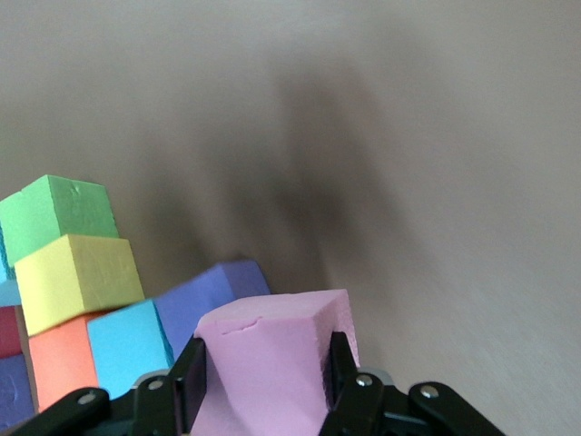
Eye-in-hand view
Measured point to point, the light pink block @ (272, 363) and the surface at (82, 391) are 62 millimetres apart.
The straight-line distance between the surface at (291, 147) and the surface at (453, 361) is 197 millimetres.
The depth of the light pink block @ (272, 363) is 132 millimetres.
Depth-wise, of the surface at (82, 391) and the surface at (343, 139), the nearer is the surface at (82, 391).
Relative to the camera, the surface at (530, 105) sits at a depth of 239 millimetres.
Measured point to point, the surface at (73, 251) and the surface at (343, 139) are 224 millimetres apart.
The surface at (453, 361) has a depth from the camera of 235 millimetres.
As far as I can tell, the surface at (418, 15) is 269 millimetres from the camera.
